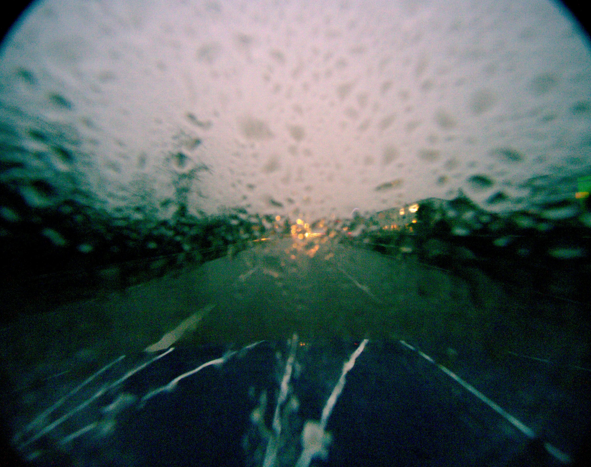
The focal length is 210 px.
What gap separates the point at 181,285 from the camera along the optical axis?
7.25m

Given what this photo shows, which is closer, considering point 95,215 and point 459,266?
point 459,266

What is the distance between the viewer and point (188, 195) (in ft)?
88.5

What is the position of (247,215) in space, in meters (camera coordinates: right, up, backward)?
(-14.63, 5.90, -61.11)

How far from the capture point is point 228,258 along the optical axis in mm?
15464

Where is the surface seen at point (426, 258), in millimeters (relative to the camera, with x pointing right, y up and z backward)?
(6751, -1182, -10806)

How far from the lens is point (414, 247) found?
37.8 feet

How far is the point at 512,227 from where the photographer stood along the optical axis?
69.3ft

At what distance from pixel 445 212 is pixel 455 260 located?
7238cm

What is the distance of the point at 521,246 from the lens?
19.9 ft

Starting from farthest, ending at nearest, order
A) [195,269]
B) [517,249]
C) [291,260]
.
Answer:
[291,260] > [195,269] > [517,249]

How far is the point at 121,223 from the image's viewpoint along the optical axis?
142 feet

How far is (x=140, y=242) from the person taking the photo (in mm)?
14978

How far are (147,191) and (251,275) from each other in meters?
65.1

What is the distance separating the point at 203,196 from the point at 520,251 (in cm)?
2796

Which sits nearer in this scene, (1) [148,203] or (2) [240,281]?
(2) [240,281]

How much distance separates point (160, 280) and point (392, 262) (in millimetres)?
10739

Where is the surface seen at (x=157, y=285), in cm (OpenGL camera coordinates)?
(-498, -179, -743)

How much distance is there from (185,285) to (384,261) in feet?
30.4

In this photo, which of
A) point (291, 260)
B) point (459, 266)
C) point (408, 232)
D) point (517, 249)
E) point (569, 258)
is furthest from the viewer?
point (408, 232)

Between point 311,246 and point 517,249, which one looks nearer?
point 517,249

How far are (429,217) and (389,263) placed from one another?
61.0m

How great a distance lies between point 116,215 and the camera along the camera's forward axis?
44.0 metres
